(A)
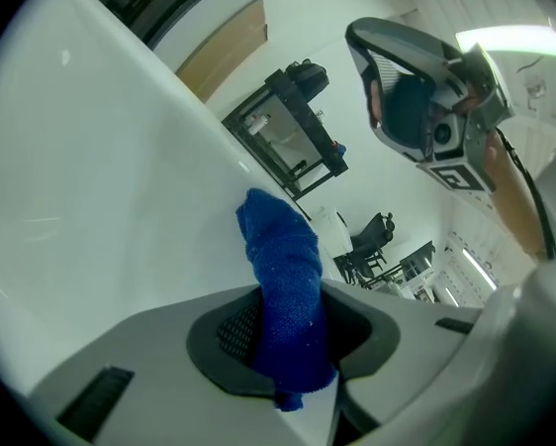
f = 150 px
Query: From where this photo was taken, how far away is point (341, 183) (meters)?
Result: 1.89 m
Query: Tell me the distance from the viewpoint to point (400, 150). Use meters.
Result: 0.11 m
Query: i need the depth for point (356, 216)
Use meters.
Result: 2.23 m
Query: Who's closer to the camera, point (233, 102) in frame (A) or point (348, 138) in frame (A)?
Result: point (233, 102) in frame (A)
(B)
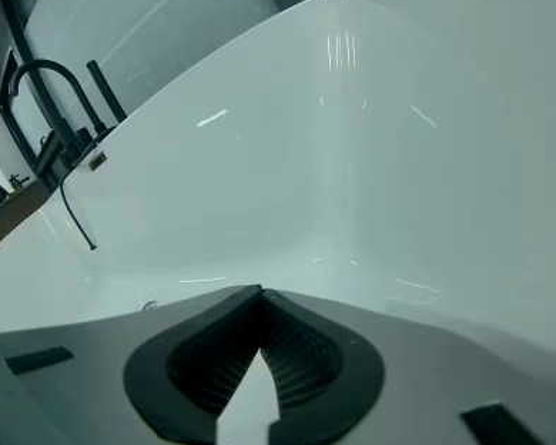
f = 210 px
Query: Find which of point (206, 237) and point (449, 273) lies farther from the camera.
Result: point (206, 237)
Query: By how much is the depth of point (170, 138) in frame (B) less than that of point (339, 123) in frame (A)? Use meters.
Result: 1.00 m
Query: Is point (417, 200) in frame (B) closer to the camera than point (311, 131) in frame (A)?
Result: yes
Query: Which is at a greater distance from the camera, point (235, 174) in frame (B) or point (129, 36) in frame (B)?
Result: point (129, 36) in frame (B)
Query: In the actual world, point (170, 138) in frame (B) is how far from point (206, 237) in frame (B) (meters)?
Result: 0.25 m
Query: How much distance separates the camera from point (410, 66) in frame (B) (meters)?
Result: 0.24 m
